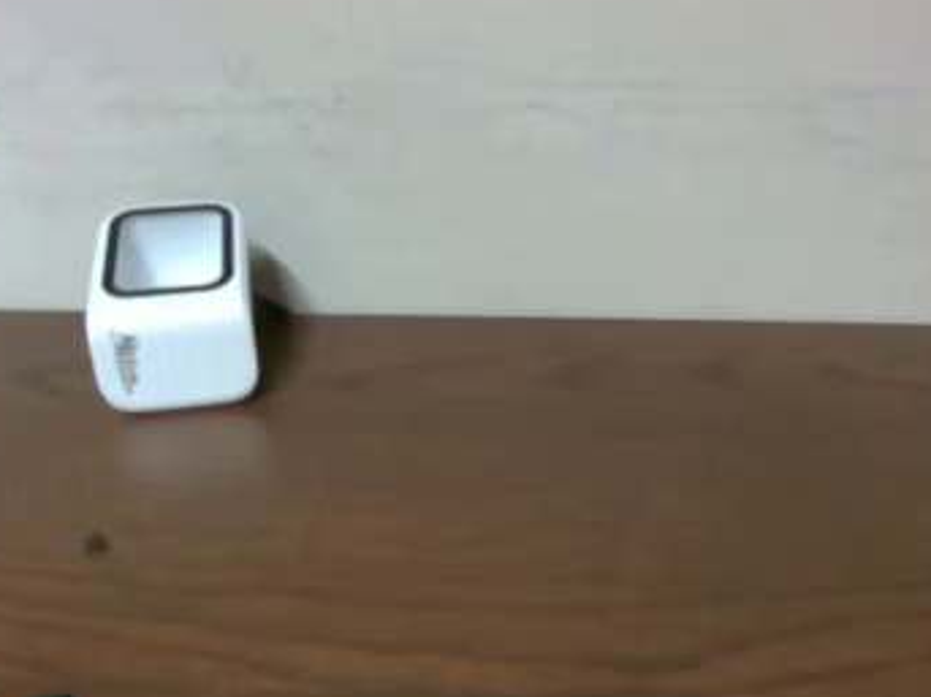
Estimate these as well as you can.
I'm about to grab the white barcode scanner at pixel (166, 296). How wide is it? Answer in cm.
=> ~8.6cm
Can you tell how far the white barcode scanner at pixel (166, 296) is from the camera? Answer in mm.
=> ~471mm
